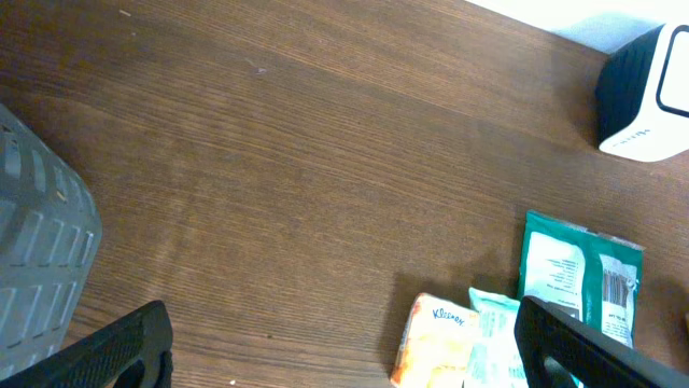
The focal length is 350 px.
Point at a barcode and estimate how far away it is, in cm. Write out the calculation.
Position in the image: (616, 289)
Endpoints: (612, 302), (618, 273)
Size in the image = sqrt((618 - 612)^2 + (302 - 273)^2) = 30 px
True size ≈ 3.0 cm
Depth = focal length * true size / size in the image = 350 * 3.0 / 30 = 35.0 cm
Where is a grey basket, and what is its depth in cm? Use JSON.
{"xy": [51, 227], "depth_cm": 18.7}
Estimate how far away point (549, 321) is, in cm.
8.1
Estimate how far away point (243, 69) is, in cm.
32.4
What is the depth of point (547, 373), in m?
0.082
